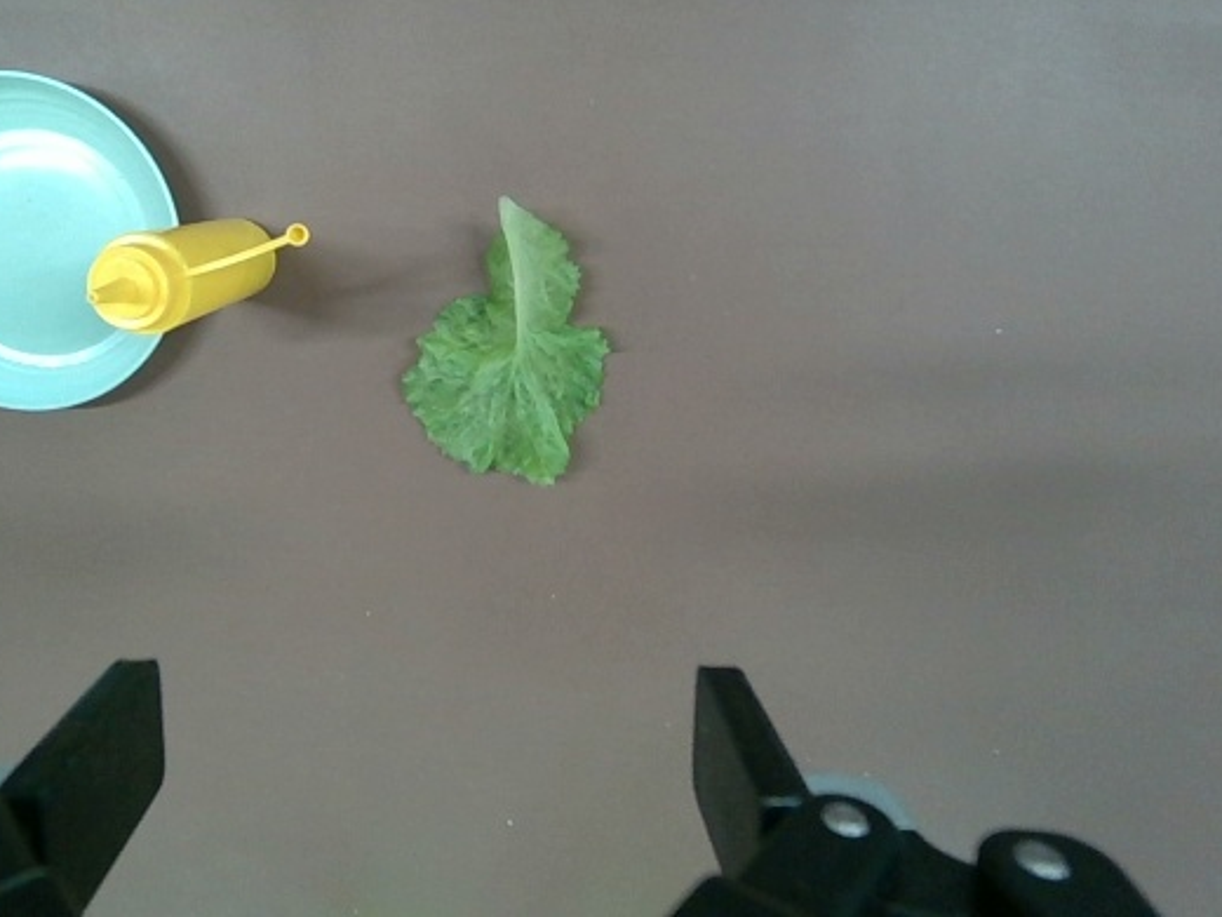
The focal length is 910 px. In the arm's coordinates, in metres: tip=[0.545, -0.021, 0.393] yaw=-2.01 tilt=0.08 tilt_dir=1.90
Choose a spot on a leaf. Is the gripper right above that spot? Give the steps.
Leaf: at (504, 382)
Where the gripper would land: (508, 346)
Error right in the image ≈ -0.003 m
Error up in the image ≈ -0.021 m
Image right, in the arm's axes = (cos(yaw), sin(yaw)) = (cos(-2.01), sin(-2.01)) = (-0.425, -0.905)
Image up, in the arm's axes = (-sin(yaw), cos(yaw)) = (0.905, -0.425)
Move = error right * image right + error up * image up = -0.003 * (-0.425, -0.905) + (-0.021) * (0.905, -0.425) = (-0.018, 0.012) m
Goal = tip + move = (0.545, -0.021) + (-0.018, 0.012) = (0.527, -0.009) m
Distance to move = sqrt((-0.018)^2 + 0.012^2) = 0.022 m
Lined up (within 0.02 m)? 0.022 >= 0.02, so no
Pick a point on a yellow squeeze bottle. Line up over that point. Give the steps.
Yellow squeeze bottle: at (153, 280)
Where the gripper would land: (508, 346)
Error right in the image ≈ -0.152 m
Error up in the image ≈ 0.053 m
Image right, in the arm's axes = (cos(yaw), sin(yaw)) = (cos(-2.01), sin(-2.01)) = (-0.425, -0.905)
Image up, in the arm's axes = (-sin(yaw), cos(yaw)) = (0.905, -0.425)
Move = error right * image right + error up * image up = -0.152 * (-0.425, -0.905) + 0.053 * (0.905, -0.425) = (0.113, 0.115) m
Goal = tip + move = (0.545, -0.021) + (0.113, 0.115) = (0.658, 0.094) m
Distance to move = sqrt(0.113^2 + 0.115^2) = 0.161 m
Lined up to begin with (within 0.02 m)? 0.161 >= 0.02, so no
